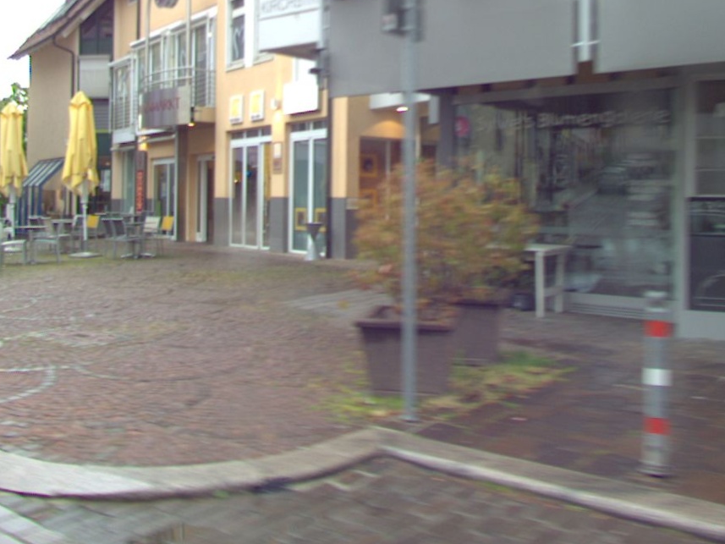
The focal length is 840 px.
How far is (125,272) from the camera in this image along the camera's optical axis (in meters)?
15.0

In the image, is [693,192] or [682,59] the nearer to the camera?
[682,59]

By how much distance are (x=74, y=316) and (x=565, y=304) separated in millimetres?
5637

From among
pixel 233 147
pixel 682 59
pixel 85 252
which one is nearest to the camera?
pixel 682 59

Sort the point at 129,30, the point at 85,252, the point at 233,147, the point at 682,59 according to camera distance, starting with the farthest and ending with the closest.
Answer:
the point at 129,30
the point at 233,147
the point at 85,252
the point at 682,59

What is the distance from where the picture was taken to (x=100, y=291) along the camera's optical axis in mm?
11801

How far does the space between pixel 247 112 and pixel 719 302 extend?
45.6ft

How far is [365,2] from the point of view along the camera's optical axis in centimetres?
850

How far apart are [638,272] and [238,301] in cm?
484

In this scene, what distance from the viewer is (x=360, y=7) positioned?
8.50 m

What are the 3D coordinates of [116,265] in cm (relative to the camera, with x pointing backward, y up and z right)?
(-1669, 14, -491)

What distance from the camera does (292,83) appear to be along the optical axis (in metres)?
18.3

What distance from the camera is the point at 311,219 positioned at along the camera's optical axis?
18030 millimetres

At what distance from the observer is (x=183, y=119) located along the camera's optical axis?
2073cm

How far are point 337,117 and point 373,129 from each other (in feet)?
2.49

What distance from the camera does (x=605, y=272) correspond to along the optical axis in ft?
31.8

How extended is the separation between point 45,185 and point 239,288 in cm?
2168

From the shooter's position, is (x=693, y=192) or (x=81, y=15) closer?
(x=693, y=192)

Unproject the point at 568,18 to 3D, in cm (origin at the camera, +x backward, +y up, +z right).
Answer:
(-718, 213, 177)

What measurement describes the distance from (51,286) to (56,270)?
8.58 feet

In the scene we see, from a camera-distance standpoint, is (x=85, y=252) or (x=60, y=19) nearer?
(x=85, y=252)

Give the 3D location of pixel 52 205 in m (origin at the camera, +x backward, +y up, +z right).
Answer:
(-33.28, 2.61, -12.48)

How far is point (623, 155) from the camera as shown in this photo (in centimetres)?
957
